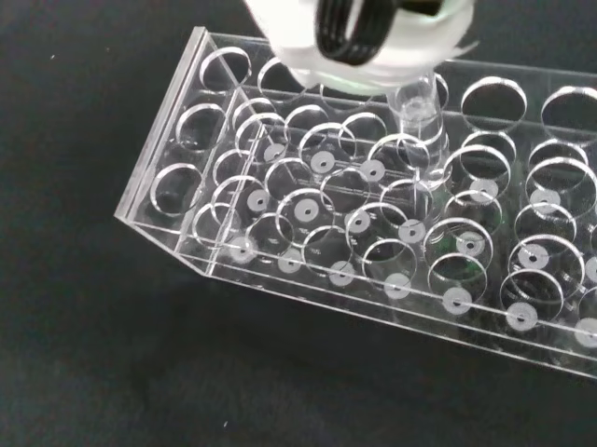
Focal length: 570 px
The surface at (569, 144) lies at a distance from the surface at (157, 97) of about 20 cm.
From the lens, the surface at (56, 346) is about 27 cm away.
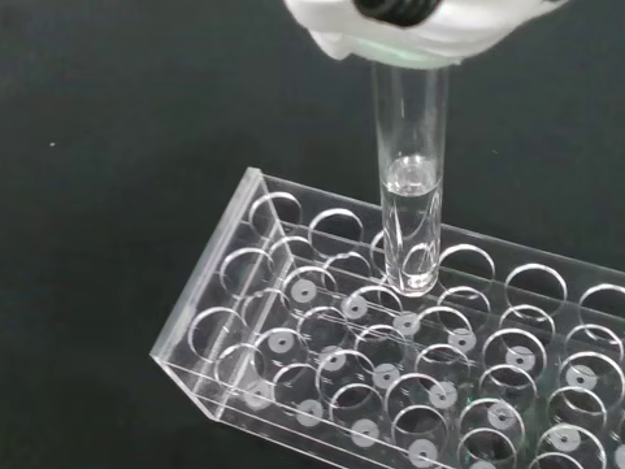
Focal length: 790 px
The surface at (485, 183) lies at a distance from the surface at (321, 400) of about 12 cm.
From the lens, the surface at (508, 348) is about 31 cm away.
